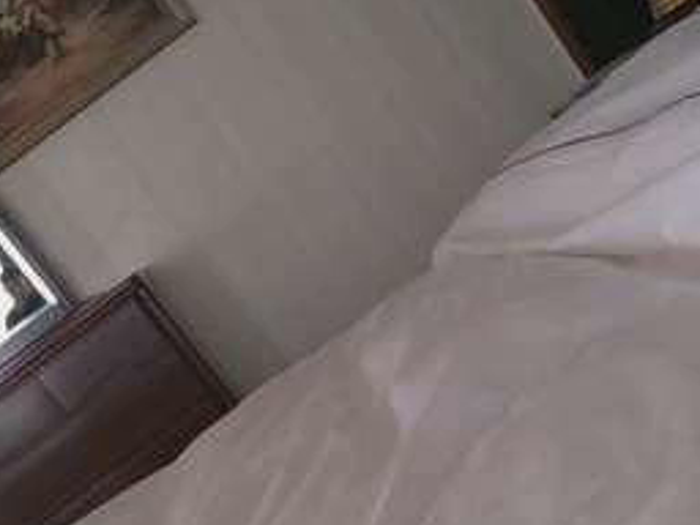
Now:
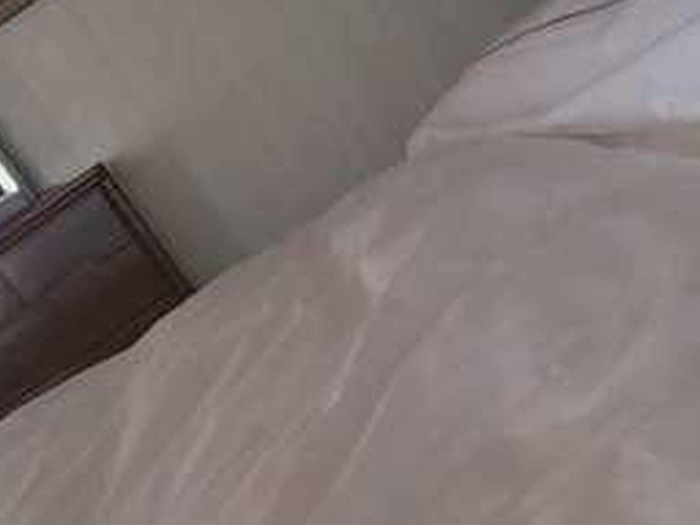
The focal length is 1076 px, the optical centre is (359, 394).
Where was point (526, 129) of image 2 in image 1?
[545, 249]
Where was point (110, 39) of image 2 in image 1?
[142, 154]
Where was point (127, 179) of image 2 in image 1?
[162, 288]
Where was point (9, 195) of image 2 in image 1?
[49, 306]
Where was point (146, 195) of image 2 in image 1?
[182, 303]
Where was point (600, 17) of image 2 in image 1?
[610, 143]
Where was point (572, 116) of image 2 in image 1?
[589, 238]
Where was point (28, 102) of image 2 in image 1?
[65, 217]
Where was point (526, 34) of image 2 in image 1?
[541, 153]
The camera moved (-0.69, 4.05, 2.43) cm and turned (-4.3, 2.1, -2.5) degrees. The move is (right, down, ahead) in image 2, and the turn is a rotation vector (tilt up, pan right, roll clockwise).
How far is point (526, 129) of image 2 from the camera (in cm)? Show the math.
In image 1: (545, 249)
Lens distortion: small
Without the rotation = (545, 249) rotated by (4.3, -2.1, 2.5) degrees = (515, 174)
Shift in y = 174 - 129 = 45 px
Pixels from centre = 174 - 394 = -220 px
Depth = (focal length * move down - pixels from centre * move ahead) / shift = (1076 * 4.05 - (-220) * 2.43) / 45 = (4357.8 - (-534.6)) / 45 = 4892.4 / 45 = 108.7 cm
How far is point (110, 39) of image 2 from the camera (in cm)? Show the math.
In image 1: (142, 154)
Lens distortion: small
Without the rotation = (142, 154) rotated by (4.3, -2.1, 2.5) degrees = (109, 55)
Shift in y = 55 - 39 = 16 px
Pixels from centre = 55 - 394 = -339 px
Depth = (focal length * move down - pixels from centre * move ahead) / shift = (1076 * 4.05 - (-339) * 2.43) / 16 = (4357.8 - (-823.77)) / 16 = 5181.57 / 16 = 323.8 cm
